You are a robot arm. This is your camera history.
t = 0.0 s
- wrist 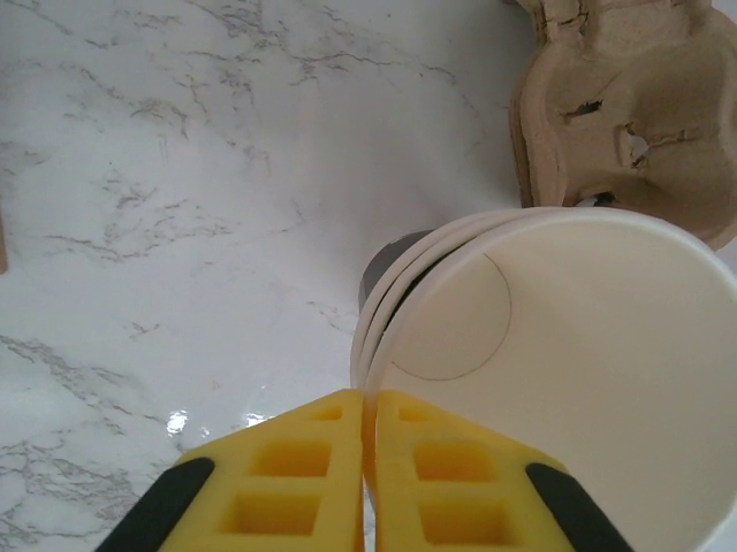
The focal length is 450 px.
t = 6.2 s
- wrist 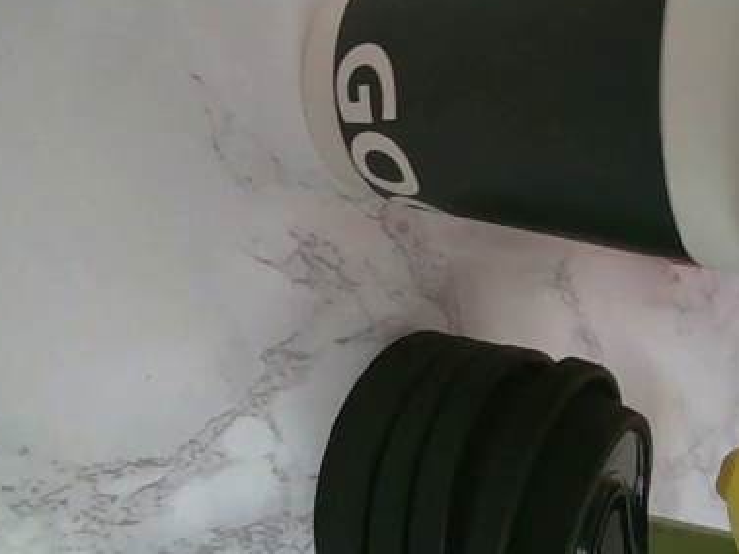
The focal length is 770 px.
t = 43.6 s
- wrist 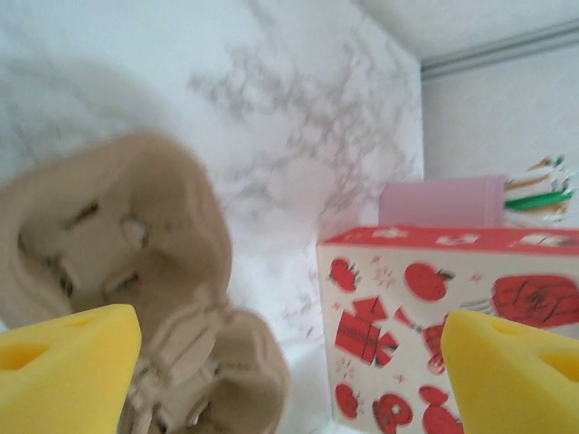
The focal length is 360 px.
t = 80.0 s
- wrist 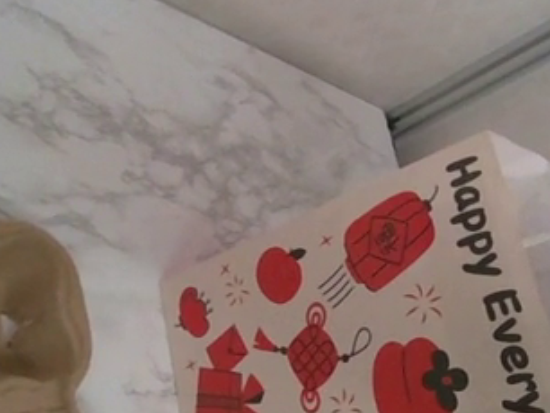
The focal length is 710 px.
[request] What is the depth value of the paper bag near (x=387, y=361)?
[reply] The distance between the lens and the paper bag near (x=387, y=361) is 38.9 cm.
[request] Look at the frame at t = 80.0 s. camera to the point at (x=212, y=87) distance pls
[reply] The z-distance from the camera to the point at (x=212, y=87) is 67.2 cm.
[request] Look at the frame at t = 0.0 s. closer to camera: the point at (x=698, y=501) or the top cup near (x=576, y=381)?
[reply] When the point at (x=698, y=501) and the top cup near (x=576, y=381) are compared by distance to the camera, the closer is the point at (x=698, y=501).
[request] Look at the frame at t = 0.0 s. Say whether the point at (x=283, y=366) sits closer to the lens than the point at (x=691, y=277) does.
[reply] no
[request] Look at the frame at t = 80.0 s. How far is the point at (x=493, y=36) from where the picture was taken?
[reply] The distance between the camera and the point at (x=493, y=36) comes out to 86.0 cm.
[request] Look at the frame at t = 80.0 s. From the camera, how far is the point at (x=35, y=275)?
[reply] The camera sees the point at (x=35, y=275) at a depth of 40.7 cm.
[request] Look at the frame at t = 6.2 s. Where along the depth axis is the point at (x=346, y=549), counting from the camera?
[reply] Measured from the camera, the point at (x=346, y=549) is 20.3 cm away.
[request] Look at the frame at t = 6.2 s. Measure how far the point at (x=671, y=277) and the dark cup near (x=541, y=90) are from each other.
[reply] Between the point at (x=671, y=277) and the dark cup near (x=541, y=90), the distance is 31.9 cm.
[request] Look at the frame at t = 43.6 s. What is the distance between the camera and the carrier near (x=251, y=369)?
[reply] The distance between the lens and the carrier near (x=251, y=369) is 23.1 cm.
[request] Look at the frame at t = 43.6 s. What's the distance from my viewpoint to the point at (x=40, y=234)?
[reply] The range from the camera to the point at (x=40, y=234) is 16.4 cm.
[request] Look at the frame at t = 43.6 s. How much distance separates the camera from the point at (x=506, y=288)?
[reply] Looking through the camera, the point at (x=506, y=288) is about 28.1 cm away.
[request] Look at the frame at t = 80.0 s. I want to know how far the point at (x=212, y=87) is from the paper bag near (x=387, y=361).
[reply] Between the point at (x=212, y=87) and the paper bag near (x=387, y=361), the distance is 36.7 cm.
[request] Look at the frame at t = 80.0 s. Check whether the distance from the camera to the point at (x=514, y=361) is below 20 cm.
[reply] no
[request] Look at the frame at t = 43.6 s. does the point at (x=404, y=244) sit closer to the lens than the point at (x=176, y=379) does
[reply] no
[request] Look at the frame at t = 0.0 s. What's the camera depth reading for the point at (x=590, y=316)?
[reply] Relative to the camera, the point at (x=590, y=316) sits at a depth of 13.9 cm.
